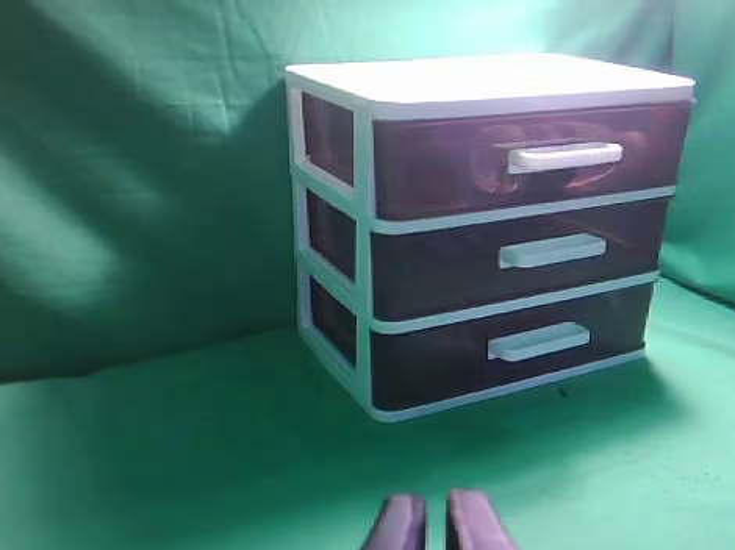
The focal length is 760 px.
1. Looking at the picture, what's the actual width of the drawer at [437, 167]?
7.6 centimetres
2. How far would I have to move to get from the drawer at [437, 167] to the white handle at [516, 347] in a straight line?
19.4 centimetres
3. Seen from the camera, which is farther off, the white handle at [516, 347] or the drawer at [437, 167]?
the white handle
